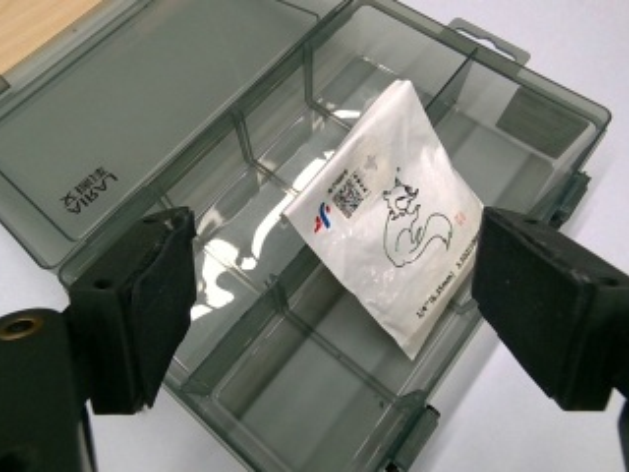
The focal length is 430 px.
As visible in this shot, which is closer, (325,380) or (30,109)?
(325,380)

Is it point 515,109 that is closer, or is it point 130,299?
point 130,299

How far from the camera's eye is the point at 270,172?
0.702 ft

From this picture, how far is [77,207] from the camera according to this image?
0.626 ft

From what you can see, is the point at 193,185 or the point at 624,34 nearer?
the point at 193,185

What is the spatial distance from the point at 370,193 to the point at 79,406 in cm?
12.8

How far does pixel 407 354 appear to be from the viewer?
17.6 cm

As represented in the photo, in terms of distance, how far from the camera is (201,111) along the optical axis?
218 mm

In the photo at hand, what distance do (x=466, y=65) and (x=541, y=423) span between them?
0.157 m

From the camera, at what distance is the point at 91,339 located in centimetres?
7.0

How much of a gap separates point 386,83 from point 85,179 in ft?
0.534

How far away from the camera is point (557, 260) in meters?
0.078

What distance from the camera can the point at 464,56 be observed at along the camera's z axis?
0.650ft

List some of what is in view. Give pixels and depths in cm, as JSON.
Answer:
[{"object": "box", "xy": [187, 126], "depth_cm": 21.4}]

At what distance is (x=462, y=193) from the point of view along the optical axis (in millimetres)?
187

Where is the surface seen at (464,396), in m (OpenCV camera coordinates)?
(0.061, 0.065, 0.174)

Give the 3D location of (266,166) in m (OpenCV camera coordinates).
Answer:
(-0.024, -0.035, 0.215)

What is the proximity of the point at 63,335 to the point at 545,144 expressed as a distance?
219 mm
